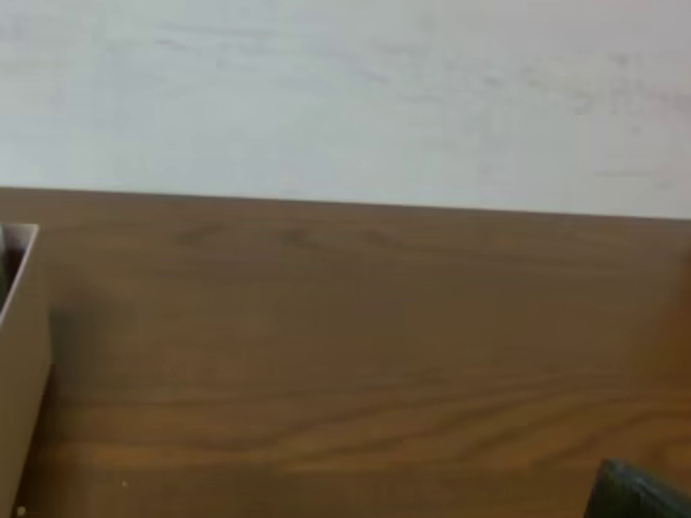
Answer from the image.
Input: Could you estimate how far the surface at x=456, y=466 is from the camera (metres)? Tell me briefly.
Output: Depth: 0.345 metres.
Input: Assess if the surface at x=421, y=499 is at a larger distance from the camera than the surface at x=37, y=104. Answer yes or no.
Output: No.
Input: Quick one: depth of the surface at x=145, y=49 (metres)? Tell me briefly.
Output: Its depth is about 0.539 metres.
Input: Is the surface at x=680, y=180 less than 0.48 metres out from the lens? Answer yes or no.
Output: No.
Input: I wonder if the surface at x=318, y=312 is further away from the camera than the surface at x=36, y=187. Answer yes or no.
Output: No.
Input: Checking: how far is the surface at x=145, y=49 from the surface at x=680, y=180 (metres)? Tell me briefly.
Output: Estimated: 0.560 metres.
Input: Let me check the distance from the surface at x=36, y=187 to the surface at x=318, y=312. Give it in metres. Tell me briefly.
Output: About 0.315 metres apart.
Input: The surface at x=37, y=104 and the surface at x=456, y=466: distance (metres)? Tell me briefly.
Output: Approximately 0.462 metres.
